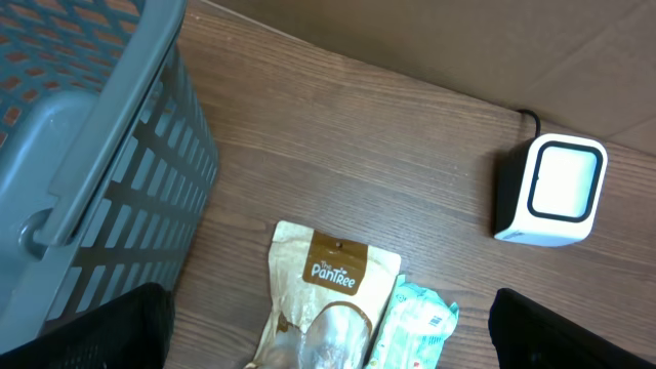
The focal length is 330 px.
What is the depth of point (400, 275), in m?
0.401
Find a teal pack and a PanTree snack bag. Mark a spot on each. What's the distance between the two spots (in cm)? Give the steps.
Teal pack: at (420, 321), depth: about 37.3 cm
PanTree snack bag: at (333, 273), depth: about 36.8 cm
Gap across the image: about 11.3 cm
Depth gap = 37.3 - 36.8 = 0.5 cm
Distance = sqrt(gap across the image^2 + depth gap^2) = sqrt(11.3^2 + 0.5^2) = 11.3 cm
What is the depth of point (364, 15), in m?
0.396
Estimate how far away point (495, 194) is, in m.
0.433
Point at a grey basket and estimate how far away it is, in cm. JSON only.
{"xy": [110, 154], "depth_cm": 14.9}
